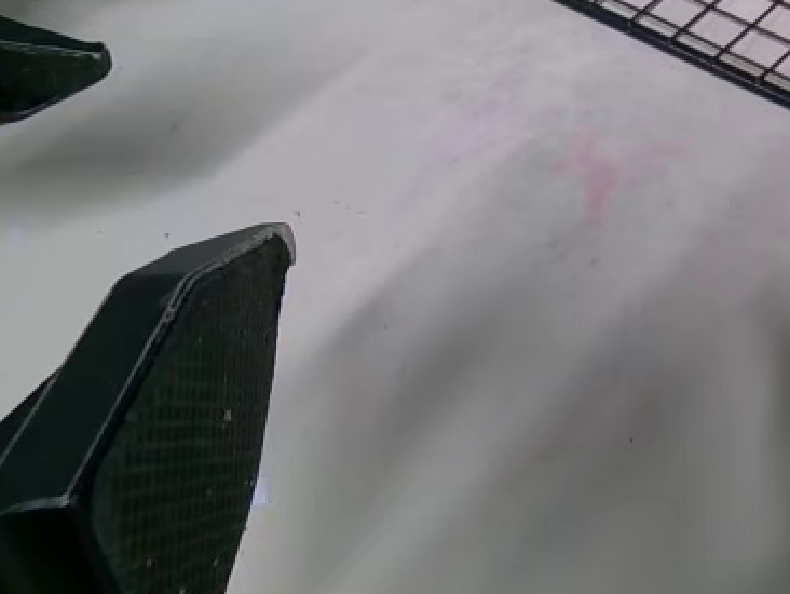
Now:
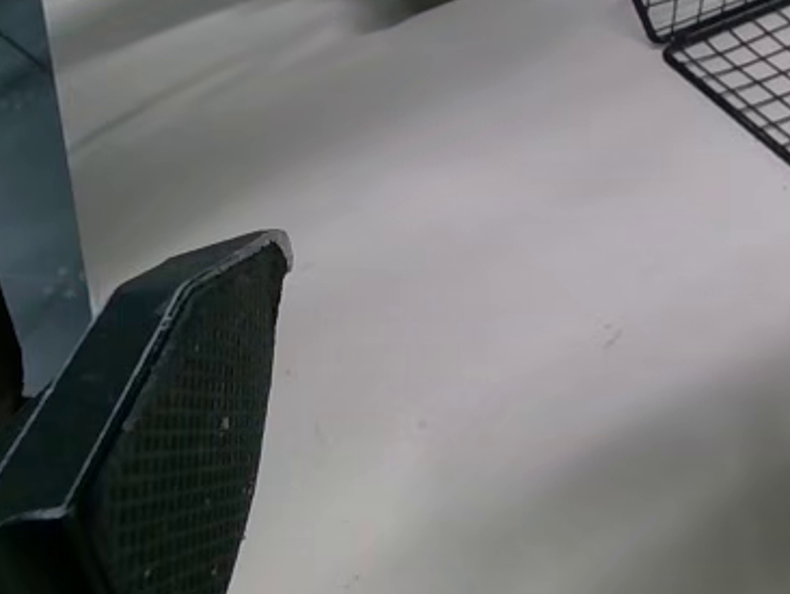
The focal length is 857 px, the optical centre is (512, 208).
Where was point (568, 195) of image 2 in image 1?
out of view
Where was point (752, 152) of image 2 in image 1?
out of view
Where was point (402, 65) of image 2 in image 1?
out of view
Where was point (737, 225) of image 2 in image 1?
out of view
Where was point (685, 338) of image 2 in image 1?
[257, 96]
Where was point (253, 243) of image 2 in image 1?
on the gripper
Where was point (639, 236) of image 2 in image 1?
[202, 14]
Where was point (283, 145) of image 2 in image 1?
out of view
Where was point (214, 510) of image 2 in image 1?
on the gripper
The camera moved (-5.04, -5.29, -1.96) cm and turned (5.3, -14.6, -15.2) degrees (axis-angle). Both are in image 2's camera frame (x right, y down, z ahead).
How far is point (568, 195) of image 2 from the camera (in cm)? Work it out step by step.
Same point in image 1: out of view, so can't triangulate
Estimated depth ≈ 28.9 cm
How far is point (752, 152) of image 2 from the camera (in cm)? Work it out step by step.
Same point in image 1: out of view, so can't triangulate
Estimated depth ≈ 29.6 cm
